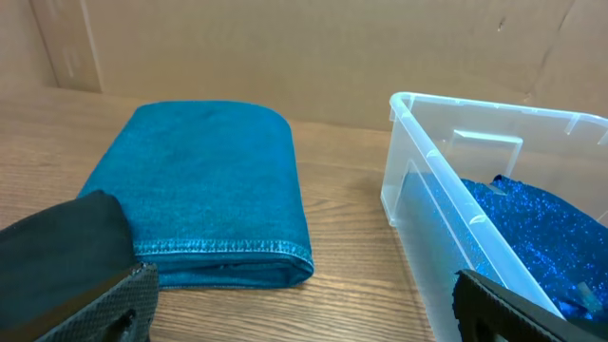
### If the hand keeps moving straight where it points, how far until the fingertips are level with the blue cloth seen at (x=197, y=171)?
Approximately 8.5 inches.

### How far should the hand move laterally to line up with the blue cloth seen at (x=197, y=171)?
4.4 inches to the left.

